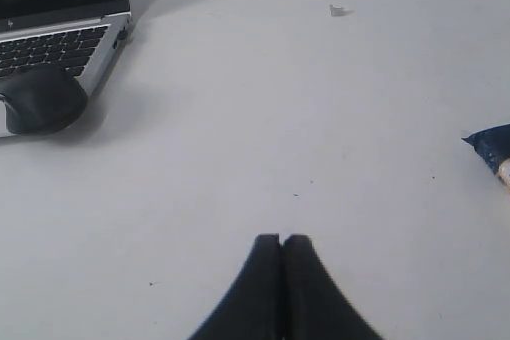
the black mouse lateral offset from jaws - 19.0cm left.
forward gap from fingertips along the tool axis to the black mouse - 28.8cm.
